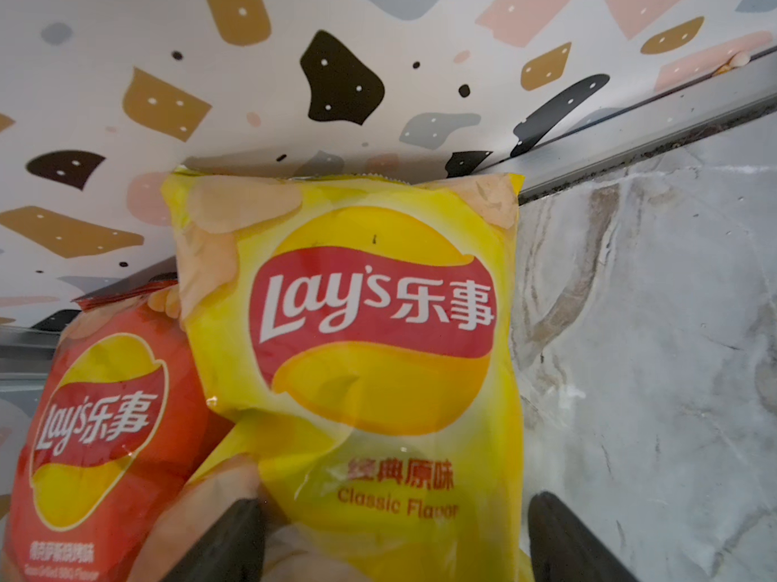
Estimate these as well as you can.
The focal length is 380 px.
to reach the yellow potato chips bag at column 364, row 357 the gripper should move how much each direction in its frame
1: 1 centimetre left, 3 centimetres up, 2 centimetres forward 2: 1 centimetre left, 3 centimetres down, 2 centimetres forward
1
How far apart are the jaw tips and the red bag at column 94, row 445?
1: 30 centimetres 2: 3 centimetres 3: 7 centimetres 4: 14 centimetres
4
